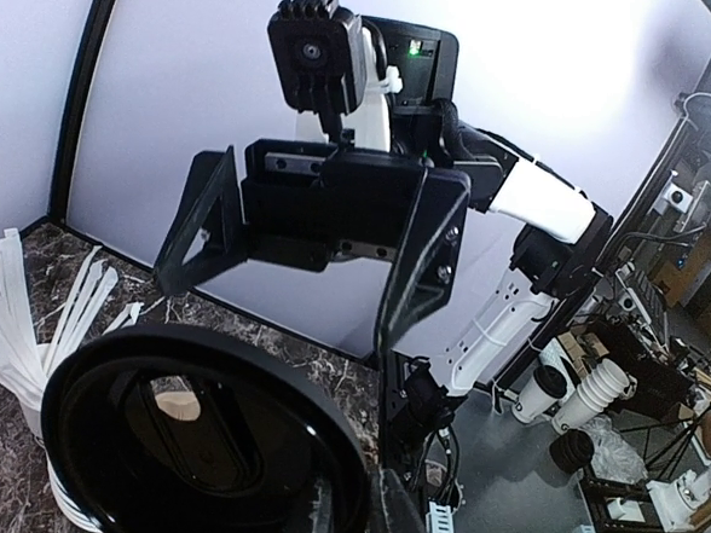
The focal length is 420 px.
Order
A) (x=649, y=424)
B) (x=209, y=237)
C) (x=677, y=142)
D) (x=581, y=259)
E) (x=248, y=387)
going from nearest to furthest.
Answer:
1. (x=248, y=387)
2. (x=209, y=237)
3. (x=581, y=259)
4. (x=677, y=142)
5. (x=649, y=424)

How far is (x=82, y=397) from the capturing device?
0.272 ft

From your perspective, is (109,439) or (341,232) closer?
(109,439)

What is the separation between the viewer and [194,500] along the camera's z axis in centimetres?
11.0

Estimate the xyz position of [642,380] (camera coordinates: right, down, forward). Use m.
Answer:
(2.335, 0.913, 2.728)

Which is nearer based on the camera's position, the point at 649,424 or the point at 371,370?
the point at 371,370

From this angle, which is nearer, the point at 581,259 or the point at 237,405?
the point at 237,405

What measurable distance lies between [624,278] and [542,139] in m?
0.314

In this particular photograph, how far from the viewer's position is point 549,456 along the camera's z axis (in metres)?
0.766

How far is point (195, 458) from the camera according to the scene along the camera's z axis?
0.103 meters

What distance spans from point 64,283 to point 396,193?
61.2cm

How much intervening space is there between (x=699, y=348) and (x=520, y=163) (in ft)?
15.414

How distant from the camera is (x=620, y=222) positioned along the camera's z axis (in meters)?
0.664

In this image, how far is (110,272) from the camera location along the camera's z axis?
354 mm

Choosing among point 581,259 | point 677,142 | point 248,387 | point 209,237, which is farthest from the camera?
point 677,142

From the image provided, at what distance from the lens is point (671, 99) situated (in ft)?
1.809

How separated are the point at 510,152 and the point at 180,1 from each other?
58.3 cm

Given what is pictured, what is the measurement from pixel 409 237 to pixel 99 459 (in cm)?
13.5

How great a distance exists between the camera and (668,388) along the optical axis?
2.751 meters

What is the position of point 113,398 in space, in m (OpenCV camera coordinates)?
(-0.065, 0.035, 0.094)

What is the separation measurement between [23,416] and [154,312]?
0.285 meters

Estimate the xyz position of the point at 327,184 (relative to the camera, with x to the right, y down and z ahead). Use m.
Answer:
(-0.014, -0.041, 0.202)

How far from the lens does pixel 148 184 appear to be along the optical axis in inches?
27.22
